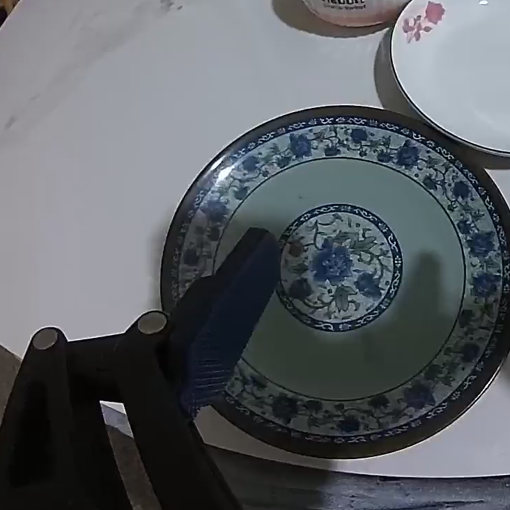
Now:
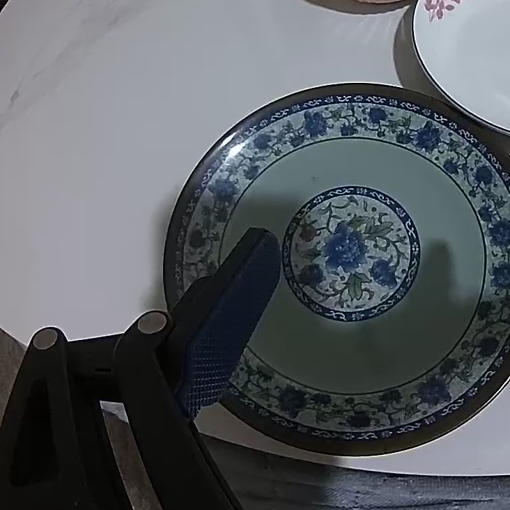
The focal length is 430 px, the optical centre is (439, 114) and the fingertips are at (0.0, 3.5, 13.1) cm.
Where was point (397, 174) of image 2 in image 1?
[379, 191]
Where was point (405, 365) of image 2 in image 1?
[392, 371]
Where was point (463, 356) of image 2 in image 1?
[446, 361]
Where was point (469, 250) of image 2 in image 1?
[450, 261]
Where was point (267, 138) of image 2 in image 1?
[255, 160]
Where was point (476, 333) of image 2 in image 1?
[458, 340]
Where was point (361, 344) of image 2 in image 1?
[349, 353]
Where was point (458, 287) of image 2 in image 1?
[445, 295]
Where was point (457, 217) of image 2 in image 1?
[437, 230]
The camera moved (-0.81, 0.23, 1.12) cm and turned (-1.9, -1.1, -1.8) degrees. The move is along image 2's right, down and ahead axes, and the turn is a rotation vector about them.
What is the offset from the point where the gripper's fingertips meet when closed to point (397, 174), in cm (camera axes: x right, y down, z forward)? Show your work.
In image 1: (379, 191)
Lens distortion: too large to triangulate
Depth ≈ 23.3 cm
Right of the camera = (x − centre x) × depth ÷ focal length = (397 − 439) × 23.3 ÷ 430 = -2.3 cm
Down from the camera = (y − centre y) × depth ÷ focal length = (174 − 114) × 23.3 ÷ 430 = 3.3 cm
Offset = (right, down, depth) − fingertips = (-2.3, 3.3, 23.3) − (0.0, 3.5, 13.1) = (-2.3, -0.2, 10.2) cm
Between the fingers? no
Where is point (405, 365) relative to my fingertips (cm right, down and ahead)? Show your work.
In image 1: (392, 371)
Lens distortion: too large to triangulate
Depth ≈ 17.6 cm
Right of the camera ≈ -1.6 cm
Down from the camera ≈ 11.8 cm
Offset = (right, down, depth) − fingertips = (-1.6, 11.8, 17.6) − (0.0, 3.5, 13.1) = (-1.6, 8.3, 4.5) cm
Between the fingers? no
